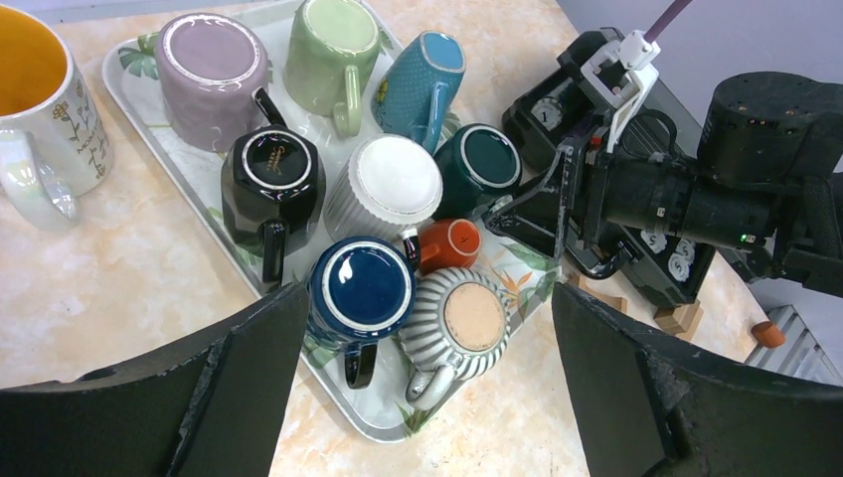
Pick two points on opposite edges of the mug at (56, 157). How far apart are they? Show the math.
Real size ~ 12.7 cm
Edge pixels: (56, 35), (56, 230)
Apparent size = 230 - 35 = 195 px
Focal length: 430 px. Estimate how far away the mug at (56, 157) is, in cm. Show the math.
Depth = focal length * real size / apparent size = 430 * 12.7 / 195 = 28.0 cm
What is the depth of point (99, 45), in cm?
39.9
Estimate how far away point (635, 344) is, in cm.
9.1
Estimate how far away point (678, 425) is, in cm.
7.5
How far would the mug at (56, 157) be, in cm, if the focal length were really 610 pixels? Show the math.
Depth = focal length * real size / apparent size = 610 * 12.7 / 195 = 39.7 cm
